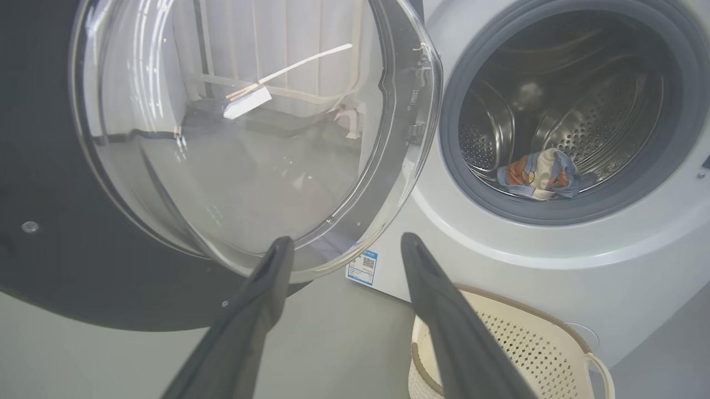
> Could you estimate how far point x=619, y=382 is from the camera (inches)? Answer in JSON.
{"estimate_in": 21.5}
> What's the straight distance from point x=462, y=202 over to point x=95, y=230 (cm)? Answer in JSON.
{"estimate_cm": 49.0}
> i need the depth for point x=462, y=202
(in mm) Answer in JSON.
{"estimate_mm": 496}
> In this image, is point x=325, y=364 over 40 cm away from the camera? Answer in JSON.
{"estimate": true}
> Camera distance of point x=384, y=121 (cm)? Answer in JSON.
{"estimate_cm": 31.5}
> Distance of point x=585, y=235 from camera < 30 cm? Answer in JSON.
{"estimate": false}
